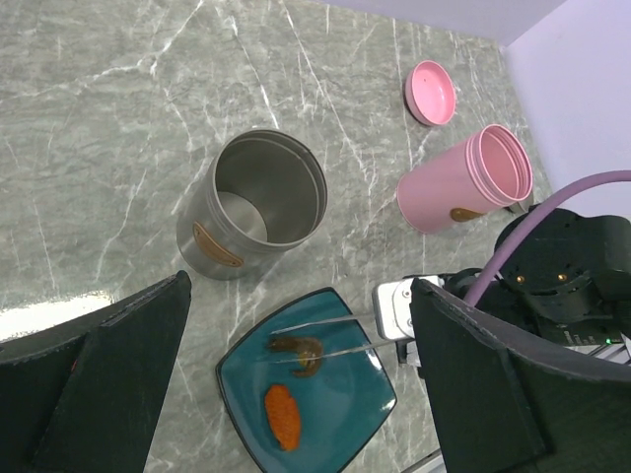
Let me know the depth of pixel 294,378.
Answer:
Around 0.431 metres.
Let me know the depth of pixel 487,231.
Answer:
Around 0.686 metres.
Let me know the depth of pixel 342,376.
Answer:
Around 0.460 metres.
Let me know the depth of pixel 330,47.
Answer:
Around 0.619 metres.
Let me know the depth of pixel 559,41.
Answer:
Around 0.831 metres.
